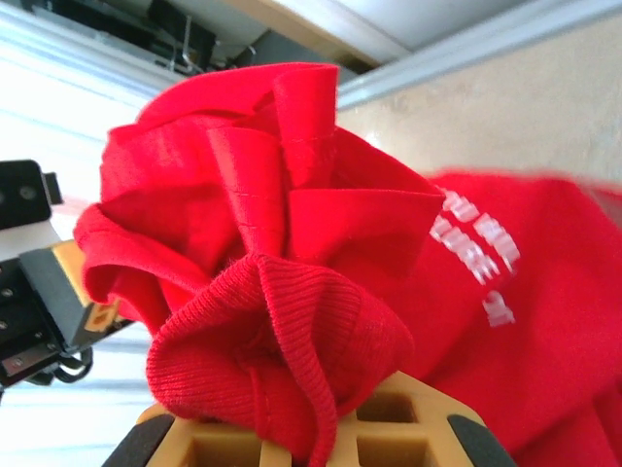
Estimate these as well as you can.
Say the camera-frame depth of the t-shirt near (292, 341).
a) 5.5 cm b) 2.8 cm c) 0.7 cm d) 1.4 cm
a
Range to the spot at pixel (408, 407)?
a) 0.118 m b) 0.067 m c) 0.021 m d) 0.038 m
b
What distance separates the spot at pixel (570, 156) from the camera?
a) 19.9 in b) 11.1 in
b
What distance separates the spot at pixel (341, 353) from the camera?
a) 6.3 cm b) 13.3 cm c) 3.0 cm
a
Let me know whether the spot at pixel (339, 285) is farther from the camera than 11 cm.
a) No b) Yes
a
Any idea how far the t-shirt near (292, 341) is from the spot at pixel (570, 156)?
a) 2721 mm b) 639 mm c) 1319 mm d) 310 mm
d
